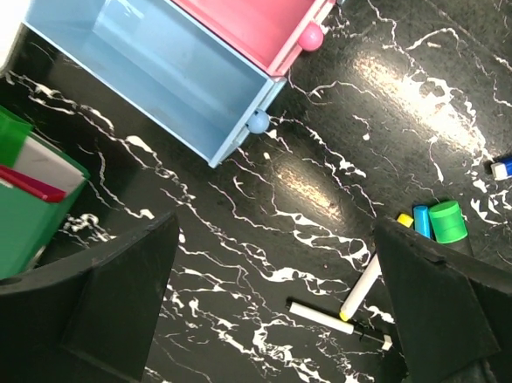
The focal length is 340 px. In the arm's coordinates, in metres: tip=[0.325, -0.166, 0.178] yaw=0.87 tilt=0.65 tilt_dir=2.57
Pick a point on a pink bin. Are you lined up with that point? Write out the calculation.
Pink bin: pixel (265, 8)
Where the gripper would land if it went straight down: (295, 158)
Gap right in the image ≈ -0.028 m
Gap up in the image ≈ 0.124 m
Image right, in the arm's axes = (cos(yaw), sin(yaw)) = (cos(0.87), sin(0.87)) = (0.645, 0.764)
Image up, in the arm's axes = (-sin(yaw), cos(yaw)) = (-0.764, 0.645)
Move = gap right × image right + gap up × image up = -0.028 × (0.645, 0.764) + 0.124 × (-0.764, 0.645) = (-0.113, 0.059) m
Target = tip + move = (0.325, -0.166) + (-0.113, 0.059) = (0.212, -0.107) m
Distance to move = √((-0.113)² + 0.059²) = 0.127 m
Lined up (within 0.02 m)? 0.127 ≥ 0.02, so no
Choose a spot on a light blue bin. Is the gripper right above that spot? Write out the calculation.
Light blue bin: pixel (128, 36)
Where the gripper would land if it went straight down: (295, 158)
Gap right in the image ≈ -0.148 m
Gap up in the image ≈ 0.104 m
Image right, in the arm's axes = (cos(yaw), sin(yaw)) = (cos(0.87), sin(0.87)) = (0.645, 0.764)
Image up, in the arm's axes = (-sin(yaw), cos(yaw)) = (-0.764, 0.645)
Move = gap right × image right + gap up × image up = -0.148 × (0.645, 0.764) + 0.104 × (-0.764, 0.645) = (-0.175, -0.046) m
Target = tip + move = (0.325, -0.166) + (-0.175, -0.046) = (0.150, -0.212) m
Distance to move = √((-0.175)² + (-0.046)²) = 0.181 m
Lined up (within 0.02 m)? 0.181 ≥ 0.02, so no
